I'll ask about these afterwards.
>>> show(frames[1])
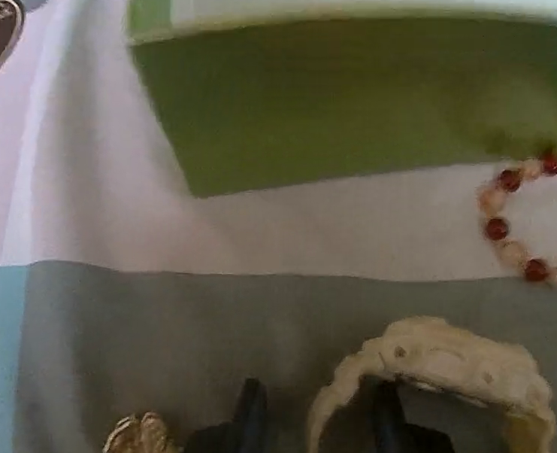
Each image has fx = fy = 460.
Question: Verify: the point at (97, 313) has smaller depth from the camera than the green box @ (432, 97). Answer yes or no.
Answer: No

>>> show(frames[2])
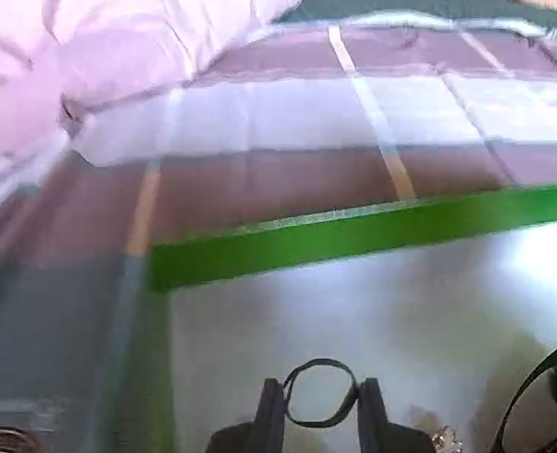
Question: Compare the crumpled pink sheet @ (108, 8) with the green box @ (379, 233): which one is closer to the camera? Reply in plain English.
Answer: In the depth comparison of the crumpled pink sheet @ (108, 8) and the green box @ (379, 233), the closer one is the green box.

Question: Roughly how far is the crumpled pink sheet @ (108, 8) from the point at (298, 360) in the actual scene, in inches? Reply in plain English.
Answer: The distance of the crumpled pink sheet @ (108, 8) from the point at (298, 360) is about 17.3 in.

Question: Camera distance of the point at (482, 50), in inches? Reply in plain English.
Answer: Measured from the camera, the point at (482, 50) is 22.4 in away.

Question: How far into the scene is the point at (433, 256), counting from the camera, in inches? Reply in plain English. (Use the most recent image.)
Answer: The photo places the point at (433, 256) at a depth of 10.3 in.

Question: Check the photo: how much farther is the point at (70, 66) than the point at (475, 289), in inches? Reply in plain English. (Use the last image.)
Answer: Relative to the camera, the point at (70, 66) is deeper than the point at (475, 289) by 4.8 in.

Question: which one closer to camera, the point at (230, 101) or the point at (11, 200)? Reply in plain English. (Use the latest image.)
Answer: The nearer to the camera, of the point at (230, 101) and the point at (11, 200), is the point at (11, 200).

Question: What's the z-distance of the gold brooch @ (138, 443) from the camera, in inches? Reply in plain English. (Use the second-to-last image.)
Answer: The gold brooch @ (138, 443) has a depth from the camera of 4.5 in.

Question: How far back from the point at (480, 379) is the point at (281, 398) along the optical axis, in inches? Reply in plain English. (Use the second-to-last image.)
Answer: The difference in camera distance, the point at (281, 398) minus the point at (480, 379), is 1.2 in.

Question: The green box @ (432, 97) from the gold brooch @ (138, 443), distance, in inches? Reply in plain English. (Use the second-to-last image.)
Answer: The vector from the green box @ (432, 97) to the gold brooch @ (138, 443) has a length of 4.8 in.

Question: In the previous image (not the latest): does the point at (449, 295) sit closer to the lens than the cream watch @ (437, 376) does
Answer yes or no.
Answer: No

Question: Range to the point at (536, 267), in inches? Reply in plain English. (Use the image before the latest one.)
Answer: In camera coordinates, the point at (536, 267) has a depth of 5.3 in.

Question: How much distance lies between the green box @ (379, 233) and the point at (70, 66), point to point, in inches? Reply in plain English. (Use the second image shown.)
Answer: The distance of the green box @ (379, 233) from the point at (70, 66) is about 13.4 in.

